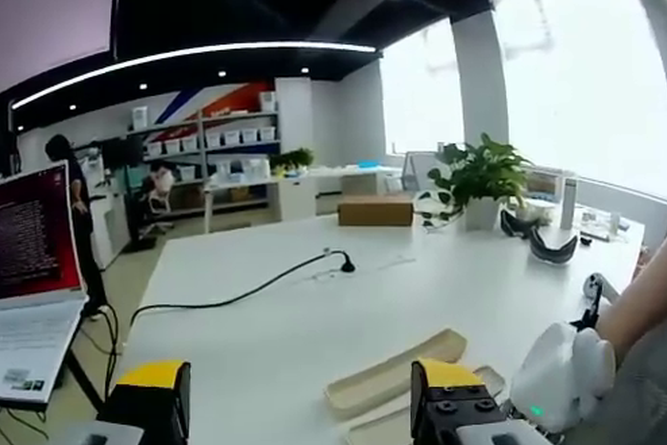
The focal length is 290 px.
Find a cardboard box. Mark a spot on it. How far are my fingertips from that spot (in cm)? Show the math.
Where the fingertips would meet: pixel (308, 344), depth ~ 12.4 cm
Cardboard box: pixel (358, 210), depth ~ 111.9 cm
Forward = object depth - fingertip depth = 111.9 - 12.4 = 99.5 cm
Right of the fingertips ~ 18.0 cm
Down from the fingertips ~ -14.5 cm
Distance = sqrt(forward**2 + right**2 + down**2) = sqrt(99.5**2 + 18.0**2 + (-14.5)**2) = 102.1 cm
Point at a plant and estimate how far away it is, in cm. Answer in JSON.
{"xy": [488, 169], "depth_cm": 93.7}
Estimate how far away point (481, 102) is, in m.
2.652
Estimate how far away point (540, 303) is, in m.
0.467
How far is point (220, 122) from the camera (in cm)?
549.8
